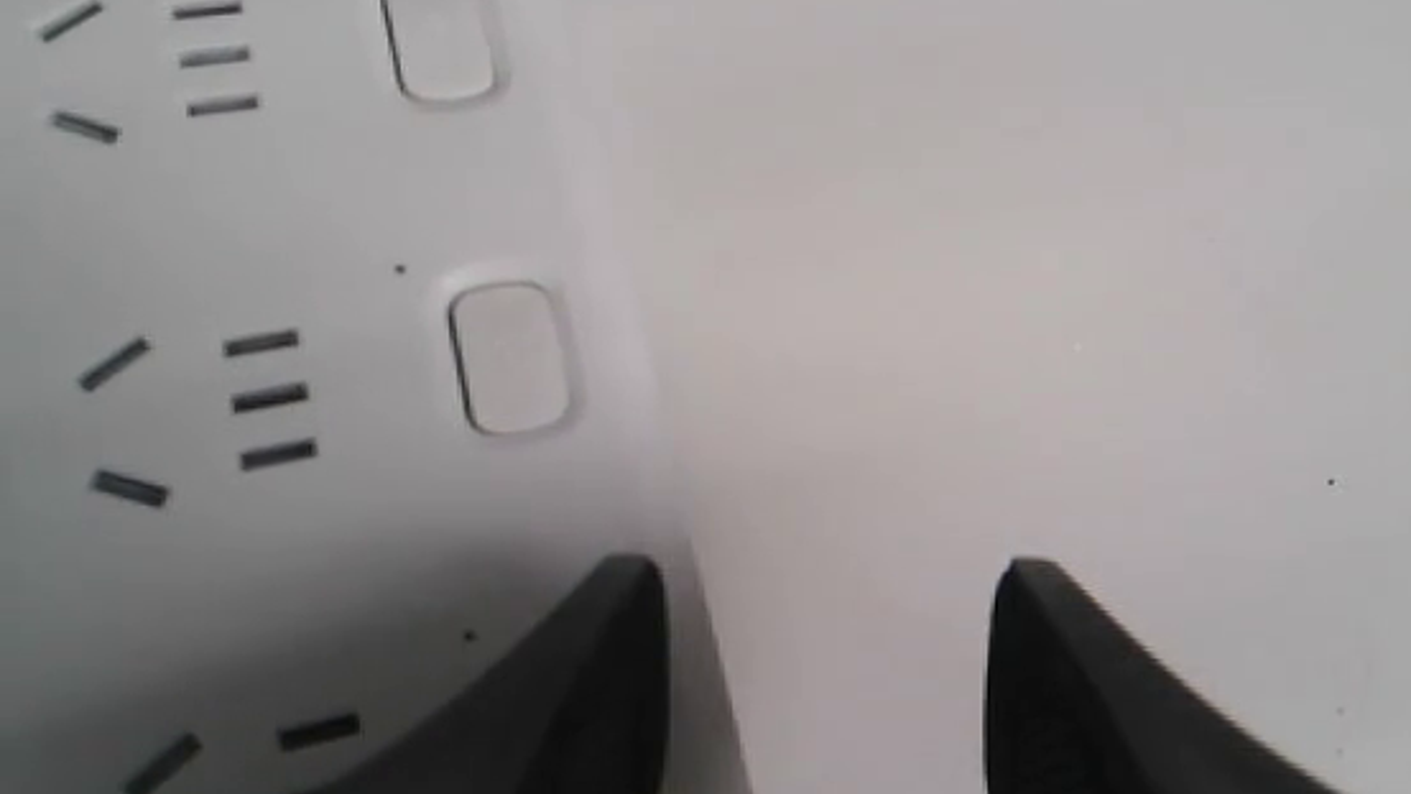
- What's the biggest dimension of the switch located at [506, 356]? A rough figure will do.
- 2 cm
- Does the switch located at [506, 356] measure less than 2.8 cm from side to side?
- yes
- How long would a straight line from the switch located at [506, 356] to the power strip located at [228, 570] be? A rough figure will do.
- 4 cm
